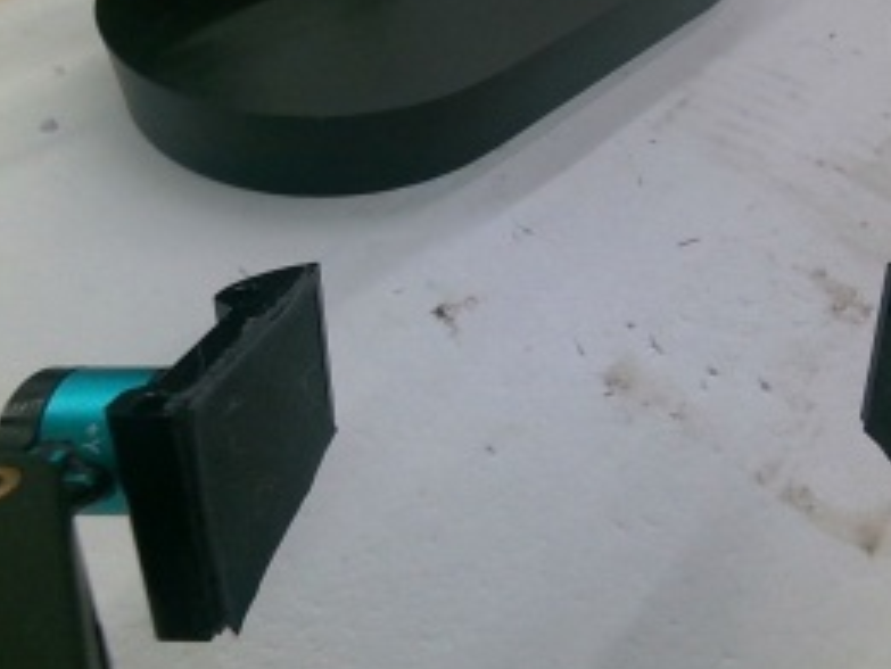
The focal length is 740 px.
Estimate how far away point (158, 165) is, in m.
0.24
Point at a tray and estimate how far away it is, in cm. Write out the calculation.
Position in the image: (349, 35)
Edge pixels: (107, 42), (653, 42)
Size in pixels = 653 − 107 = 546 px
True size ≈ 20.1 cm
Distance from the camera = focal length × true size ÷ size in pixels = 740 × 20.1 ÷ 546 = 27.2 cm
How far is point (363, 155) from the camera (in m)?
0.22
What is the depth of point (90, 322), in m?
0.19
